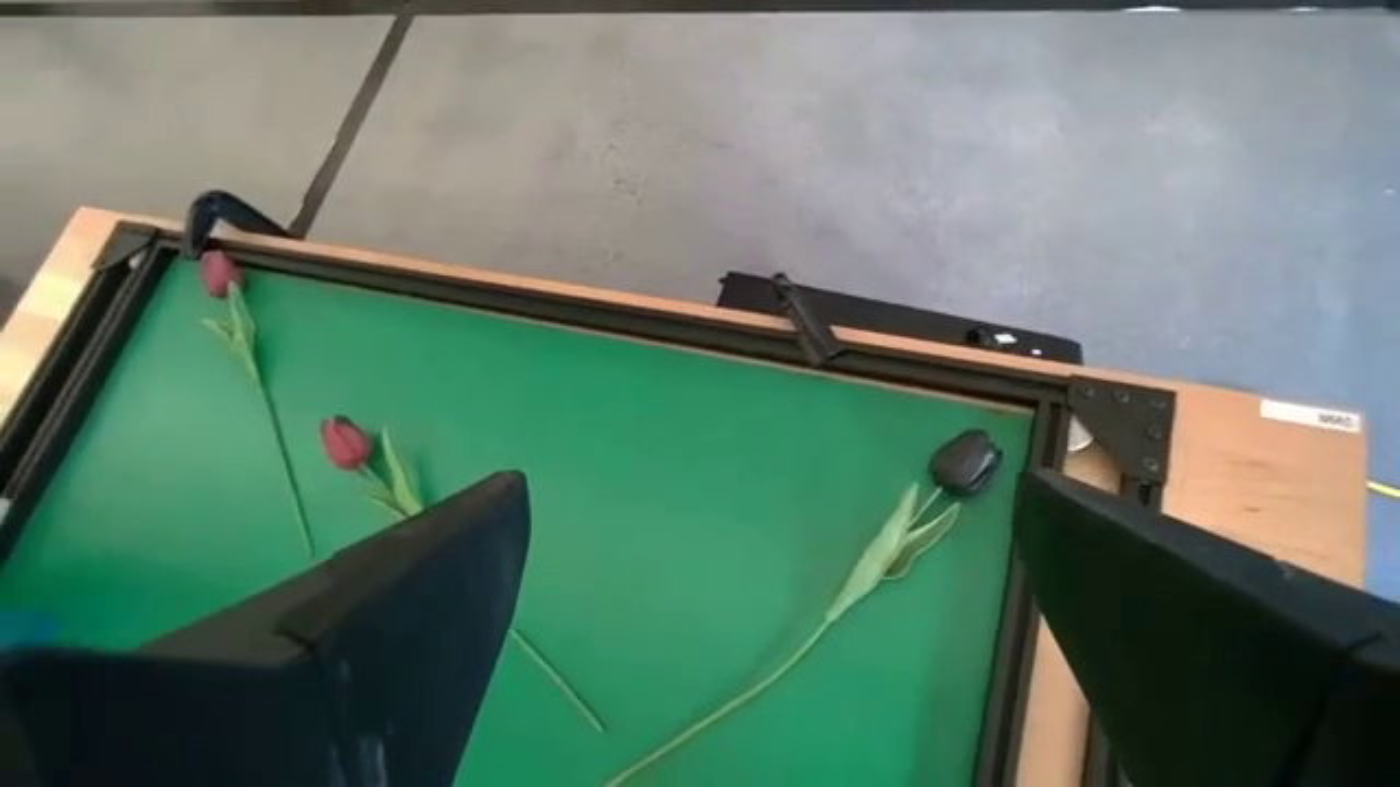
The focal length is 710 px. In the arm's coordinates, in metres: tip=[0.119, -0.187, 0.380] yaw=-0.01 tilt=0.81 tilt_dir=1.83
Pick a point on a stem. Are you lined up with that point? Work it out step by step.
Stem: at (736, 702)
Going straight down, the gripper lands at: (879, 653)
Error right in the picture ~ -0.092 m
Error up in the picture ~ -0.029 m
Picture right, in the arm's axes = (cos(yaw), sin(yaw)) = (cos(-0.01), sin(-0.01)) = (1.000, -0.010)
Picture up, in the arm's axes = (-sin(yaw), cos(yaw)) = (0.010, 1.000)
Move = error right * picture right + error up * picture up = -0.092 * (1.000, -0.010) + (-0.029) * (0.010, 1.000) = (-0.092, -0.028) m
Target = tip + move = (0.119, -0.187) + (-0.092, -0.028) = (0.027, -0.215) m
Distance to move = sqrt((-0.092)**2 + (-0.028)**2) = 0.096 m
Lined up (within 0.02 m)? 0.096 >= 0.02, so no
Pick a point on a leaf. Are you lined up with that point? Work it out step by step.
Leaf: at (867, 571)
Going straight down, the gripper lands at: (879, 653)
Error right in the picture ~ -0.002 m
Error up in the picture ~ 0.048 m
Picture right, in the arm's axes = (cos(yaw), sin(yaw)) = (cos(-0.01), sin(-0.01)) = (1.000, -0.010)
Picture up, in the arm's axes = (-sin(yaw), cos(yaw)) = (0.010, 1.000)
Move = error right * picture right + error up * picture up = -0.002 * (1.000, -0.010) + 0.048 * (0.010, 1.000) = (-0.002, 0.048) m
Target = tip + move = (0.119, -0.187) + (-0.002, 0.048) = (0.117, -0.139) m
Distance to move = sqrt((-0.002)**2 + 0.048**2) = 0.048 m
Lined up (within 0.02 m)? 0.048 >= 0.02, so no
